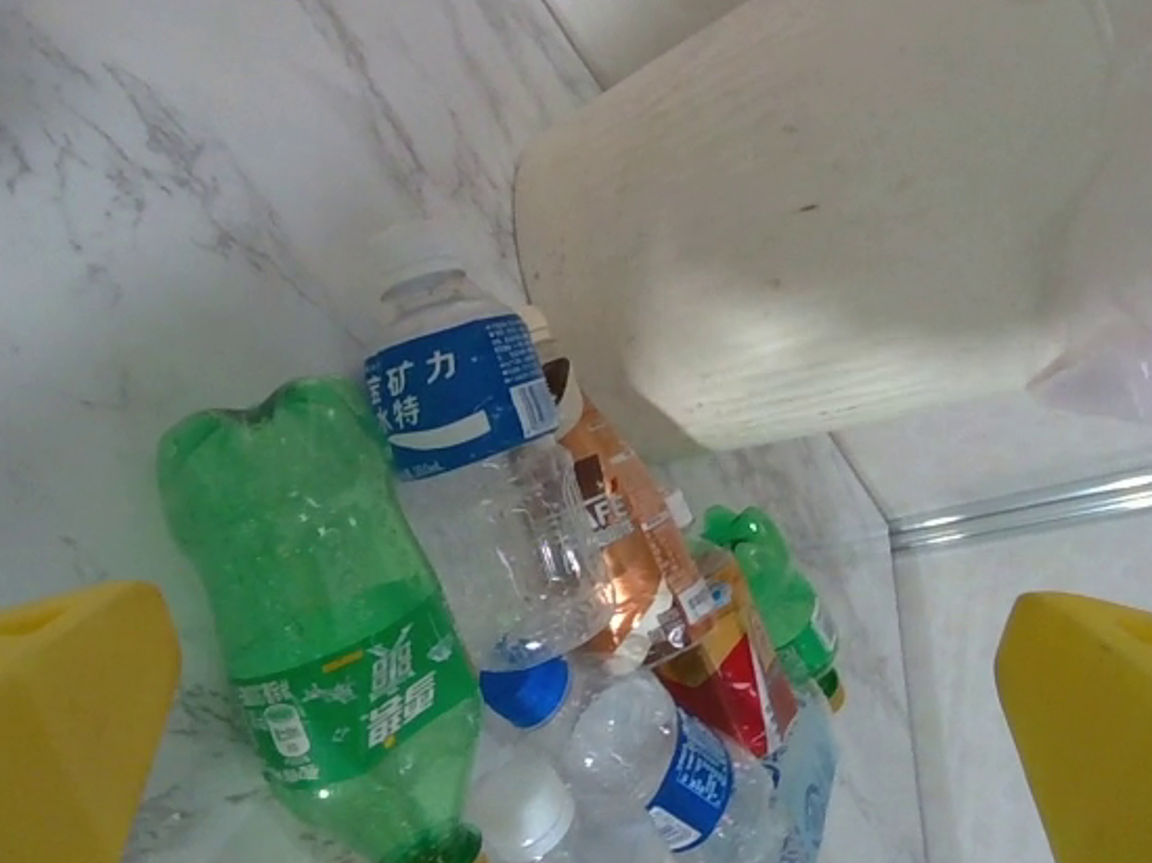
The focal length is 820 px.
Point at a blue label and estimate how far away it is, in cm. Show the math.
Position in the image: (461, 394)
Edges: (438, 334), (481, 456)
Apparent size = sqrt((481 - 438)^2 + (456 - 334)^2) = 129 px
Physical size ≈ 4.4 cm
Depth = focal length * physical size / apparent size = 820 * 4.4 / 129 = 28.0 cm
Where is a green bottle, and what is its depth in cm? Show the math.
Position in the image: (350, 671)
Edges: (235, 687), (442, 607)
Apparent size = sqrt((442 - 235)^2 + (687 - 607)^2) = 222 px
Physical size ≈ 5.6 cm
Depth = focal length * physical size / apparent size = 820 * 5.6 / 222 = 20.7 cm
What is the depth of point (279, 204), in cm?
30.3
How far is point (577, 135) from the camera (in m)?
0.442
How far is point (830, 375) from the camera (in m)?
0.374
